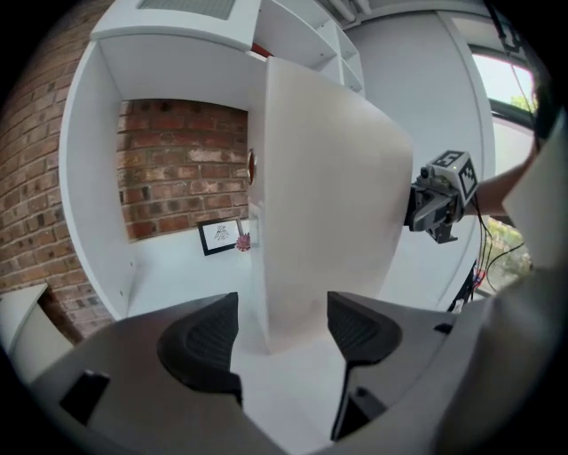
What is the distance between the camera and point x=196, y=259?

38.2 centimeters.

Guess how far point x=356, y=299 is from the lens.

6.7 centimeters.

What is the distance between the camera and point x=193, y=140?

37.2 centimeters.

